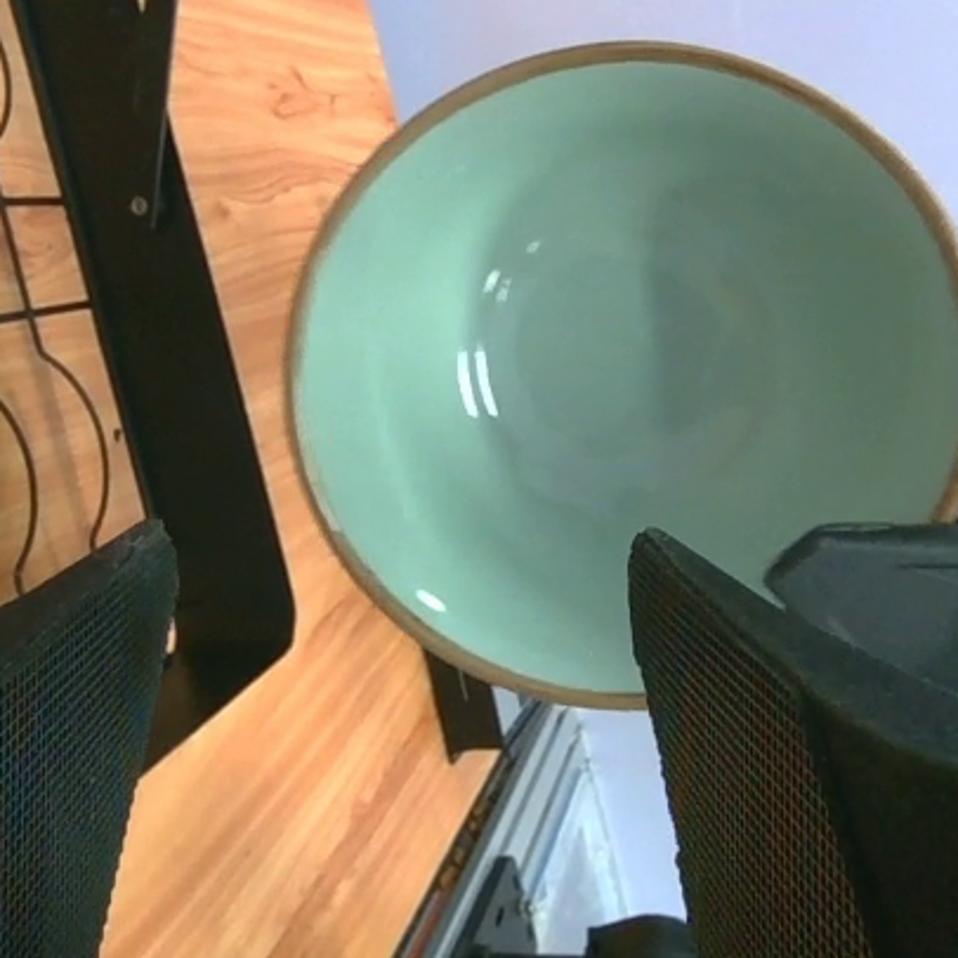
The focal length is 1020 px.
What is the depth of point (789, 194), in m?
0.176
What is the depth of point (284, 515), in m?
0.481
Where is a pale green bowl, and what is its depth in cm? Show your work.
Position in the image: (638, 312)
Endpoints: (325, 532), (914, 175)
Size in pixels = √((914 − 325)² + (532 − 175)²) = 689 px
Physical size ≈ 12.0 cm
Distance = focal length × physical size / size in pixels = 1020 × 12.0 / 689 = 17.8 cm
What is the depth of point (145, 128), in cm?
32.6
